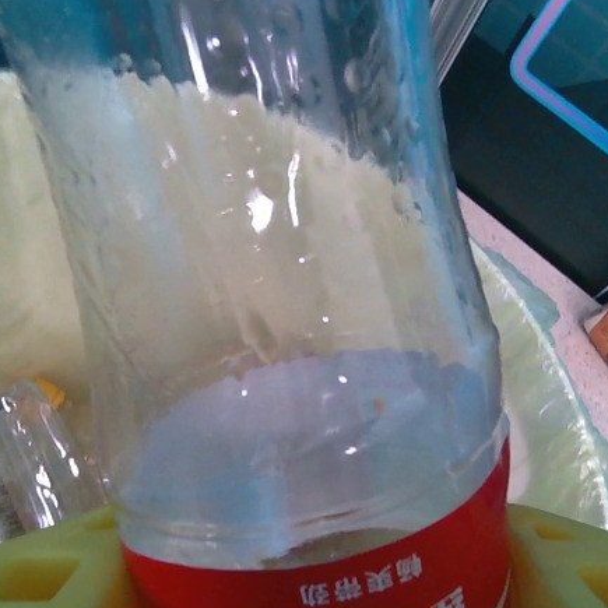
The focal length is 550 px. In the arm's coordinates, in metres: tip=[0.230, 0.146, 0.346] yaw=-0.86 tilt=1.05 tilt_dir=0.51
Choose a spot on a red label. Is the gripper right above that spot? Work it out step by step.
Red label: pixel (424, 598)
Where the gripper would land: (332, 529)
Error right in the image: about 0.000 m
Error up in the image: about -0.013 m
Image right, in the arm's axes = (cos(yaw), sin(yaw)) = (cos(-0.86), sin(-0.86)) = (0.652, -0.758)
Image up, in the arm's axes = (-sin(yaw), cos(yaw)) = (0.758, 0.652)
Move = error right * image right + error up * image up = 0.000 * (0.652, -0.758) + (-0.013) * (0.758, 0.652) = (-0.010, -0.008) m
New position = tip + move = (0.230, 0.146) + (-0.010, -0.008) = (0.220, 0.138) m
Distance to move = sqrt((-0.010)^2 + (-0.008)^2) = 0.013 m
Lined up (within 0.02 m)? 0.013 < 0.02, so yes
